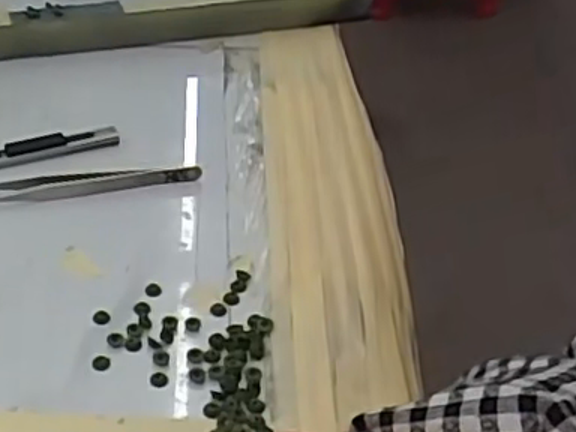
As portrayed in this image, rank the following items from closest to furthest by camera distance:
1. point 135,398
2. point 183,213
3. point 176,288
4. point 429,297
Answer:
1. point 135,398
2. point 176,288
3. point 183,213
4. point 429,297

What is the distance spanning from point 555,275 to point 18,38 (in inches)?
56.10

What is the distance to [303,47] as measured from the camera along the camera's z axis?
565mm

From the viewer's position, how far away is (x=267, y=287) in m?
0.382

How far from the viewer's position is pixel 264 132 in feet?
1.551

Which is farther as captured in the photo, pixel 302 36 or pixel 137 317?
pixel 302 36

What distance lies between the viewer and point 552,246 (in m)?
1.726

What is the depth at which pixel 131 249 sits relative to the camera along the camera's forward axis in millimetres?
398

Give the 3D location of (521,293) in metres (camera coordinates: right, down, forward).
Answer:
(0.446, 0.150, 1.711)

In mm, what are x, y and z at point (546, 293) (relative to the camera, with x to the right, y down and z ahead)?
(500, 152, 1735)

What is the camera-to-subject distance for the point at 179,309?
0.371m

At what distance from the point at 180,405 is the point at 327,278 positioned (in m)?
0.093

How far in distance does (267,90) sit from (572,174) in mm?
1552

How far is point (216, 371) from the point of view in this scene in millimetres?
346

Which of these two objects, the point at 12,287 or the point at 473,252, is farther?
the point at 473,252

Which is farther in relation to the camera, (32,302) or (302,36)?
(302,36)

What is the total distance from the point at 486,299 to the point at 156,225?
1.348 m

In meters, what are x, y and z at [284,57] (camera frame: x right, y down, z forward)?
(-0.003, -0.101, 0.549)

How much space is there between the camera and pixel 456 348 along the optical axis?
5.482 ft

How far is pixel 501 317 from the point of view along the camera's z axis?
5.609ft

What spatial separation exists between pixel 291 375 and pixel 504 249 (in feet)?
4.552

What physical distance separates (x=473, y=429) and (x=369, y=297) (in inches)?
6.42

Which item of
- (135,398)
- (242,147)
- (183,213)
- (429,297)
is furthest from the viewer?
(429,297)
